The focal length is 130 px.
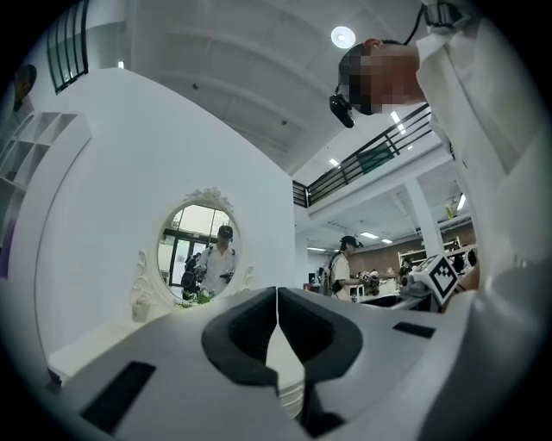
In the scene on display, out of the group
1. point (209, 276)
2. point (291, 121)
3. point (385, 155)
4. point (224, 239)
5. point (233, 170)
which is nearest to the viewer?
point (209, 276)

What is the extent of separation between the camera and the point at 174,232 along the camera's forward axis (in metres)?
0.635

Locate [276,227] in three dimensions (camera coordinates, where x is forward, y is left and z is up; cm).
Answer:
(99.7, -1.0, -4.7)

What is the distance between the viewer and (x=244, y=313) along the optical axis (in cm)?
6.7

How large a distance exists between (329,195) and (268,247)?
8.634 ft

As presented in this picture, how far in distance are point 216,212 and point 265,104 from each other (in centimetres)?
436.1

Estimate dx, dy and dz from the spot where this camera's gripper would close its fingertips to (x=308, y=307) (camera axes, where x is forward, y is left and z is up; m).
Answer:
(-0.035, -0.014, -0.002)

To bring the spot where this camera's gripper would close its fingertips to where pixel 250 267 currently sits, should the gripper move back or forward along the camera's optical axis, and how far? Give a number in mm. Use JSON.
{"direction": "forward", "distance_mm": 643}

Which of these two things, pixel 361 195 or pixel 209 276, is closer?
pixel 209 276

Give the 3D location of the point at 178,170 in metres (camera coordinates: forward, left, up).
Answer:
(0.696, 0.626, 0.334)

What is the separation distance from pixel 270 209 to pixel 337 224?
3440mm

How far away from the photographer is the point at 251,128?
4.051 m

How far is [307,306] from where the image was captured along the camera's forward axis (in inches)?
3.01

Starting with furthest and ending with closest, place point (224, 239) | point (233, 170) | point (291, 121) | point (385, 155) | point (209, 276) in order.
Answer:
point (291, 121), point (385, 155), point (233, 170), point (224, 239), point (209, 276)

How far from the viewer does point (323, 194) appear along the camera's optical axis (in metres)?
3.300

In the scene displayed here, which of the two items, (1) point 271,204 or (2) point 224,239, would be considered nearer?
(2) point 224,239

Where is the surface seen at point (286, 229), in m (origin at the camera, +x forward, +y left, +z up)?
(1.054, -0.094, -0.064)

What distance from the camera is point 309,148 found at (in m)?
4.489

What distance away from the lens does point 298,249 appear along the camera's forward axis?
4763 mm

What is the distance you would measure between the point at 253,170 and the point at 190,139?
56.8 centimetres

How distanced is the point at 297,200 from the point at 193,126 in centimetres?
307.4

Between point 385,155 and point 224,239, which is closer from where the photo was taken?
point 224,239

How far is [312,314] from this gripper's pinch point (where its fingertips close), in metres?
0.045

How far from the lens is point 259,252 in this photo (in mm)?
849

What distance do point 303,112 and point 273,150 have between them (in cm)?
183.7

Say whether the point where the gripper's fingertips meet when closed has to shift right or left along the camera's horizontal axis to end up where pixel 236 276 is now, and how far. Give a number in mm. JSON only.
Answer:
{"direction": "left", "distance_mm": 226}

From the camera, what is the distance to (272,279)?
0.842m
